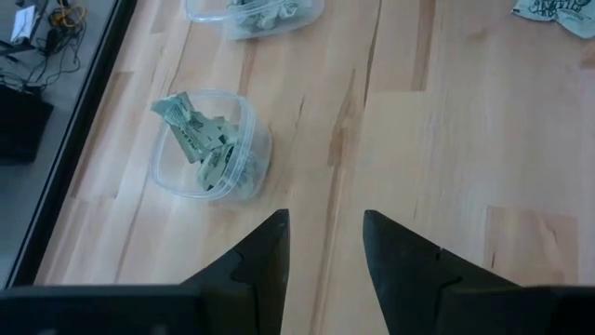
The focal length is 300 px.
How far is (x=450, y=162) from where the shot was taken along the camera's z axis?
0.20m

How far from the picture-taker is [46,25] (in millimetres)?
2345

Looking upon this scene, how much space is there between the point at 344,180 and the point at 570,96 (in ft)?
0.49

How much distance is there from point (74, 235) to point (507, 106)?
1.434 ft

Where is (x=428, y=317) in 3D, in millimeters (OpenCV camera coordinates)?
(27, 31, 63)

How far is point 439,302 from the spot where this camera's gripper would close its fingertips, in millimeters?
54

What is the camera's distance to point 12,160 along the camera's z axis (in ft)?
6.46

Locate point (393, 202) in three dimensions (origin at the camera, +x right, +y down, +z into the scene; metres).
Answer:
(0.065, 0.022, 0.208)

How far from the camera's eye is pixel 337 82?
0.25 metres

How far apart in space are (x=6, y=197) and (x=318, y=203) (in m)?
2.76

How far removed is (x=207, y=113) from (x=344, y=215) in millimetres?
179

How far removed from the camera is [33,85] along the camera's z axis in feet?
7.47

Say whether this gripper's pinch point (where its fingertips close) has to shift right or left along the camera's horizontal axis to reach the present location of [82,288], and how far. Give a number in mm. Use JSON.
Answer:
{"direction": "left", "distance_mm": 36}

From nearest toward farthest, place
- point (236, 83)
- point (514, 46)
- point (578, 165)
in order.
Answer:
1. point (578, 165)
2. point (514, 46)
3. point (236, 83)

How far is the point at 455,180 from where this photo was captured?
196 millimetres

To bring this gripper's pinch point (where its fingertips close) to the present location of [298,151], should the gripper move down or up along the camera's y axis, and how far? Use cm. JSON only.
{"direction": "up", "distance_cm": 3.5}

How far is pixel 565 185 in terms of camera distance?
0.17 metres

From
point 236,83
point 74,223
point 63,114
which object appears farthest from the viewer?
point 63,114

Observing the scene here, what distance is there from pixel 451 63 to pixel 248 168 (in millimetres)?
168

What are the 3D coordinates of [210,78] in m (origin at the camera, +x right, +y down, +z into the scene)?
(-0.096, -0.098, 0.321)

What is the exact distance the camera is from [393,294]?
0.08m

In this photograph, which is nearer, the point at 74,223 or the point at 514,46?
the point at 514,46

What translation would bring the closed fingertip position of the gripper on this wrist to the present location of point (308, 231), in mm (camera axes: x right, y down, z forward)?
(-4, 27, 119)

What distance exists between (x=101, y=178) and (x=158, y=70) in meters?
0.14

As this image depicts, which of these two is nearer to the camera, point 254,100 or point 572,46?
point 572,46

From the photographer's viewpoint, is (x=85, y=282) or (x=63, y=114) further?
(x=63, y=114)

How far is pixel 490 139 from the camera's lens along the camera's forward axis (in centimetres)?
19.4
